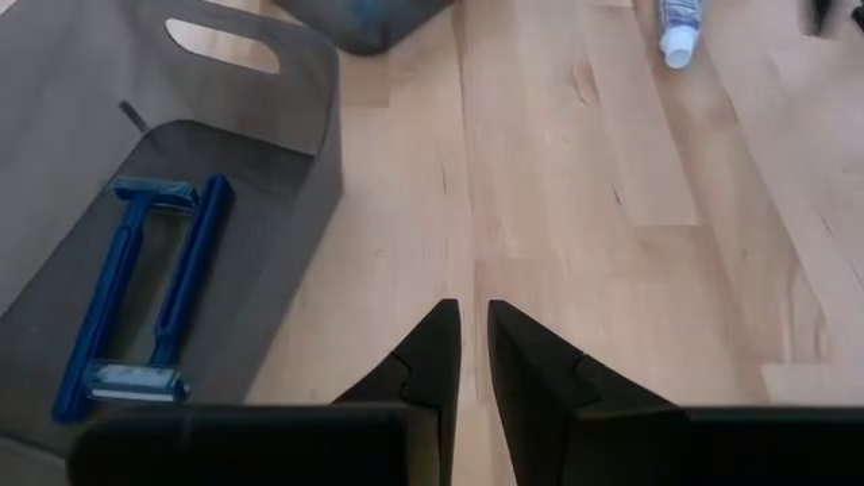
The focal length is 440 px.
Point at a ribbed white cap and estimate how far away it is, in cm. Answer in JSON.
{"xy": [679, 41], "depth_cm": 29.0}
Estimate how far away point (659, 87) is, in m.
0.295
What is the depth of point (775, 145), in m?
0.280
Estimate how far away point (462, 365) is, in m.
0.207
